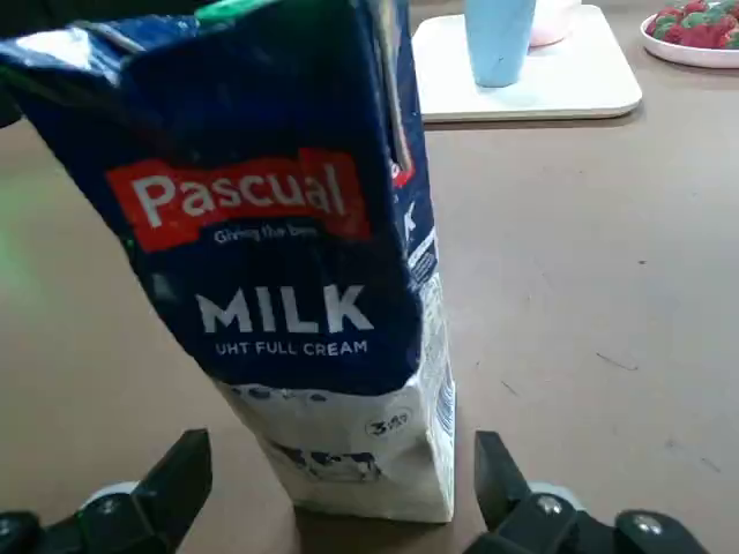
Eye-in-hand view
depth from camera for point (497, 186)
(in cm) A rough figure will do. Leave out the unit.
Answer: 37
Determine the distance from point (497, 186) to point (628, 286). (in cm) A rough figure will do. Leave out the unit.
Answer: 14
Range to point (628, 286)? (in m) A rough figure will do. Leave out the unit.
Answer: 0.27
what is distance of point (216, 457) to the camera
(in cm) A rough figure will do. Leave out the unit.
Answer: 23
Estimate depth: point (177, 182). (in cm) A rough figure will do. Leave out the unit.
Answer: 9
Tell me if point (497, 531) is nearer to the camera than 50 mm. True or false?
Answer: False.
